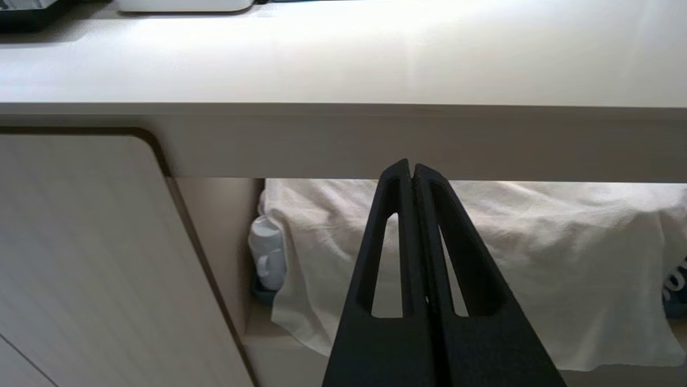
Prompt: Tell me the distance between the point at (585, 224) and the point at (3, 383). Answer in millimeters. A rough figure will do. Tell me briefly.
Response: Looks like 1164 mm.

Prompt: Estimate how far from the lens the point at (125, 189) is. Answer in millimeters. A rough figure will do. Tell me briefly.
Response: Depth: 547 mm.

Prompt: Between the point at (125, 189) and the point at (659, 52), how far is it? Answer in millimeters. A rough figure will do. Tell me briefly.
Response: Roughly 632 mm.

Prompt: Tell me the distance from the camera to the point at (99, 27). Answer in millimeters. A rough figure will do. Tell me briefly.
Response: 621 mm, roughly.

